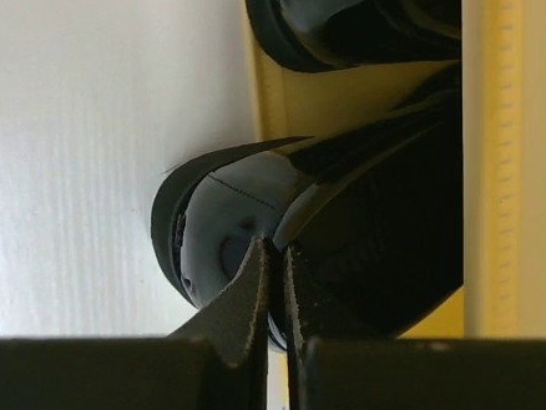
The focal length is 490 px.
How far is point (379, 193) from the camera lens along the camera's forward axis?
166mm

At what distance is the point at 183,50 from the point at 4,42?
0.08 meters

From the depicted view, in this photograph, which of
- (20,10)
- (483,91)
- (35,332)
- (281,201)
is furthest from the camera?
(35,332)

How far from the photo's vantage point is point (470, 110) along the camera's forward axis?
10.1 centimetres

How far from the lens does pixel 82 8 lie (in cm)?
21.5

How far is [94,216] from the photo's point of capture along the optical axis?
23.7 cm

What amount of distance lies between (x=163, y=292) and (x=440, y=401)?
23.6 cm

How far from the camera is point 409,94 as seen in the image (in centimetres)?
27.6

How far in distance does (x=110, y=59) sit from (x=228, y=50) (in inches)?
2.23

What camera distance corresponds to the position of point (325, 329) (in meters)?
0.08

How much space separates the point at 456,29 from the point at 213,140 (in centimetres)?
12.9

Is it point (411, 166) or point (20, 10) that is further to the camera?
point (20, 10)

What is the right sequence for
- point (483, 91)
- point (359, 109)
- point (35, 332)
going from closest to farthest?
point (483, 91)
point (35, 332)
point (359, 109)

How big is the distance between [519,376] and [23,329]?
0.25 m

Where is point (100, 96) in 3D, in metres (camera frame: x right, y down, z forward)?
(-0.081, -0.051, 0.226)

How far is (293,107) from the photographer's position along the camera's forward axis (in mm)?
256

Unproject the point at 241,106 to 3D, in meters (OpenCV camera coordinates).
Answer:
(-0.016, -0.051, 0.248)

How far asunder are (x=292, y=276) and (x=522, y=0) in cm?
7.6

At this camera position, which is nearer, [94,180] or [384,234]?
[384,234]

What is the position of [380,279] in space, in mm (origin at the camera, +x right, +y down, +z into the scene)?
(37, 25, 167)

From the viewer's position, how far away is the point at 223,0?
0.23 metres

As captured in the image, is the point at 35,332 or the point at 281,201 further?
the point at 35,332

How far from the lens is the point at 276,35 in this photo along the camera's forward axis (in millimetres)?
215
